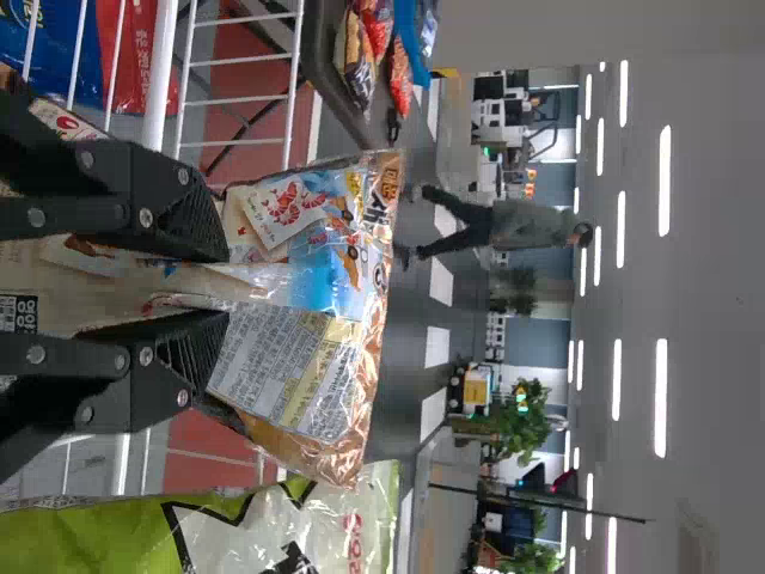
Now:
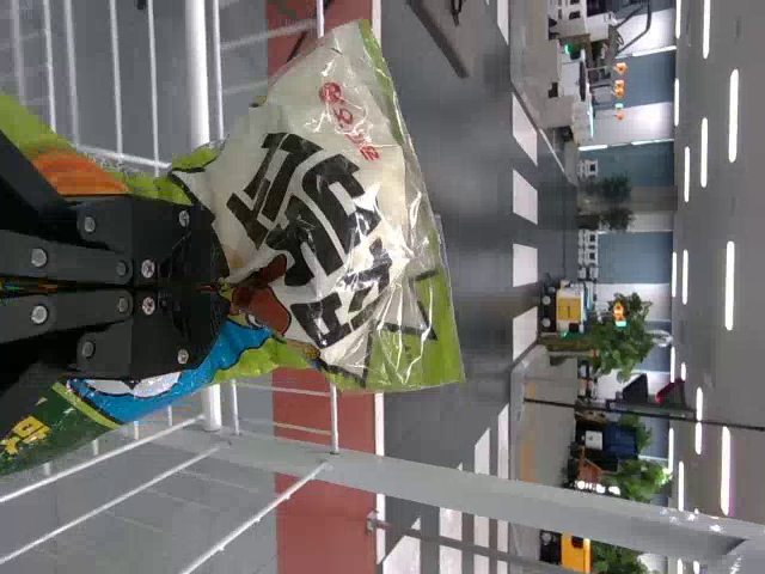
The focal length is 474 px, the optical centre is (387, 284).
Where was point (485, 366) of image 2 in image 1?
[394, 448]
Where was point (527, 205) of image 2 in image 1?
[443, 288]
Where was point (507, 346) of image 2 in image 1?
[415, 428]
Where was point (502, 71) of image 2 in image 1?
[428, 166]
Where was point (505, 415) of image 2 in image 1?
[408, 501]
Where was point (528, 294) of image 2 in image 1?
[439, 375]
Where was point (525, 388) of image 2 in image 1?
[430, 471]
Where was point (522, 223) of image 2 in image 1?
[438, 306]
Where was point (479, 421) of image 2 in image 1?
hidden
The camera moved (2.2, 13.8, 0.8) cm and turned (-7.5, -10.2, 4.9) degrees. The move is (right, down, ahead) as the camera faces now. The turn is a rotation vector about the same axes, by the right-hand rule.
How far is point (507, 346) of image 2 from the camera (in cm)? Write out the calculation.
Match in image 1: (415, 428)
Lens distortion: small
With the camera's turn undone = (415, 428) rotated by (7.5, 10.2, -4.9) degrees = (509, 359)
Disparity in y = 359 - 346 = 13 px
Pixels from centre = 359 - 284 = 75 px
Depth = (focal length * move down - pixels from centre * move ahead) / disparity = (474 * 13.8 - 75 * 0.8) / 13 = (6541.2 - 60) / 13 = 6481.2 / 13 = 498.6 cm
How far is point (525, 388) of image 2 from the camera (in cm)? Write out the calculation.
Match in image 1: (430, 471)
Lens distortion: small
With the camera's turn undone = (430, 471) rotated by (7.5, 10.2, -4.9) degrees = (527, 400)
Disparity in y = 400 - 388 = 12 px
Pixels from centre = 400 - 284 = 116 px
Depth = (focal length * move down - pixels from centre * move ahead) / disparity = (474 * 13.8 - 116 * 0.8) / 12 = (6541.2 - 92.8) / 12 = 6448.4 / 12 = 537.4 cm
